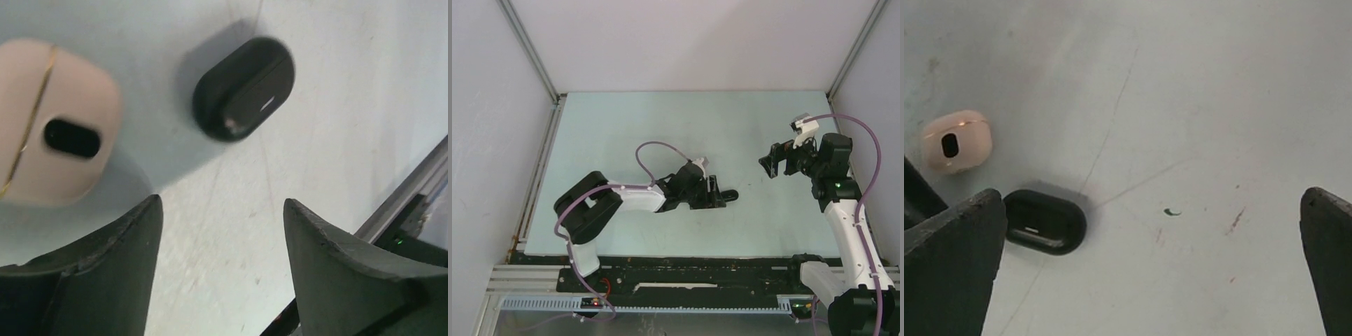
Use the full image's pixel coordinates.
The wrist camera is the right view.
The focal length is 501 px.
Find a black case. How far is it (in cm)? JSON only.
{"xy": [1045, 222], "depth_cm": 34.5}
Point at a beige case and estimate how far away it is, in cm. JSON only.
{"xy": [956, 141], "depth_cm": 37.2}
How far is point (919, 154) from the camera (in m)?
0.40
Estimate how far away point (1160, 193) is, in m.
0.36
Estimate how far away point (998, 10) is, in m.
0.43
